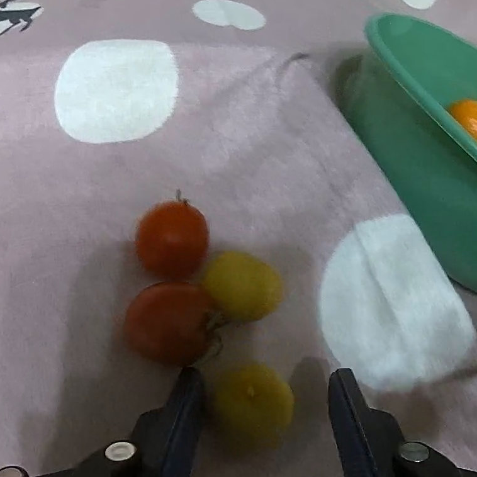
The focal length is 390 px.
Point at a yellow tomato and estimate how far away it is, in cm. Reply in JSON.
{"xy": [253, 403], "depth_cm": 10.6}
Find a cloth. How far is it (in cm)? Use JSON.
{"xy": [113, 87], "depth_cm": 17.4}
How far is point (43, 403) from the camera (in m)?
0.107
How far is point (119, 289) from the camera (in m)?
0.136
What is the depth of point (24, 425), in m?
0.101
